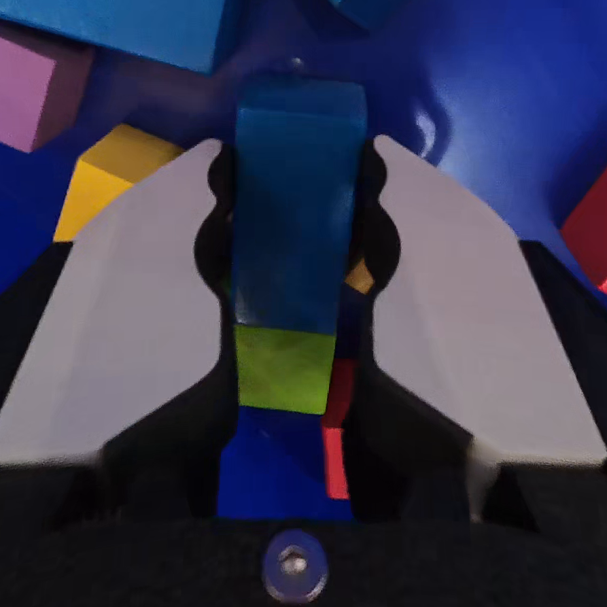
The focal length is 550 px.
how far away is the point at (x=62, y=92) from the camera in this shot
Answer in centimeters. About 12.8cm
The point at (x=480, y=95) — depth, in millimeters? About 138mm
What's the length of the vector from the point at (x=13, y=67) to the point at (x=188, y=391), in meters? About 0.094m
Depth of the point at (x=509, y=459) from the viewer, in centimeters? About 6.7cm
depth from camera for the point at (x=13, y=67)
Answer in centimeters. About 11.6cm
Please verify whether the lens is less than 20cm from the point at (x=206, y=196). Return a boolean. True
